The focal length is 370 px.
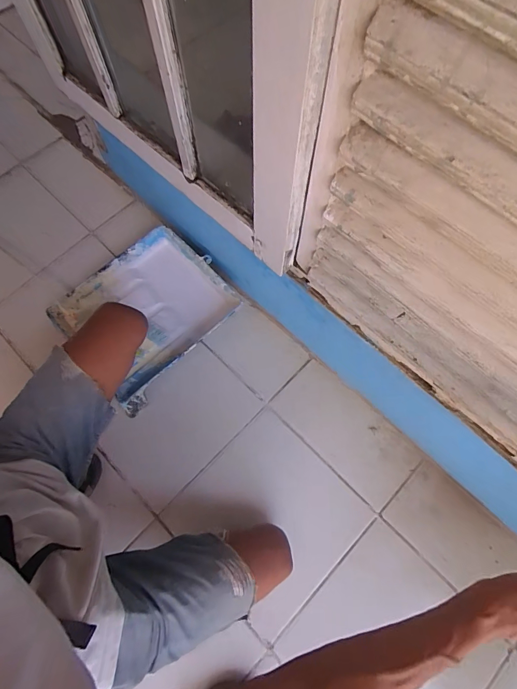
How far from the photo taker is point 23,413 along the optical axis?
1.905 ft

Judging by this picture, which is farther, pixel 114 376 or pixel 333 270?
pixel 114 376

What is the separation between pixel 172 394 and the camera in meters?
0.867

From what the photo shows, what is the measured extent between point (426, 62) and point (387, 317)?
323mm

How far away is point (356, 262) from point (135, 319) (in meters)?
0.414

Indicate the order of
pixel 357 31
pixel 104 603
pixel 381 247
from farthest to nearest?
pixel 104 603 > pixel 381 247 > pixel 357 31

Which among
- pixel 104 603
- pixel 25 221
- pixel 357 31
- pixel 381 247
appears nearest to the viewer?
pixel 357 31

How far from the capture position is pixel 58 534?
468 mm

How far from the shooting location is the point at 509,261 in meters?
0.317

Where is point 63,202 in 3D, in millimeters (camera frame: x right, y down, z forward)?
(-553, -404, 1059)

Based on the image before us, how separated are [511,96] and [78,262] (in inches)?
38.24

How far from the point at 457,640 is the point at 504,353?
11.06 inches

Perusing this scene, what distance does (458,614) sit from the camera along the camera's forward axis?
0.358m

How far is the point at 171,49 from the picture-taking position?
1.398 feet

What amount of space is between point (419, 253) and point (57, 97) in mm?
1256

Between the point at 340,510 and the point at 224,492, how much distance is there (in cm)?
23.7

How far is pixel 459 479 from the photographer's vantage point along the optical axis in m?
0.784

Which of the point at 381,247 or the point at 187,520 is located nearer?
the point at 381,247

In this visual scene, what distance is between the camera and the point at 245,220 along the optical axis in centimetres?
58.3

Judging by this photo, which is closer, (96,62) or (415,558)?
(96,62)

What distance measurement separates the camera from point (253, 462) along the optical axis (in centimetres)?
79.1

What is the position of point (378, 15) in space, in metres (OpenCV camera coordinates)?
(0.085, -0.234, 0.264)

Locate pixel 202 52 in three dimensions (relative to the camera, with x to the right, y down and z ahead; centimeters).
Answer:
(-19.3, -100.2, 127.7)
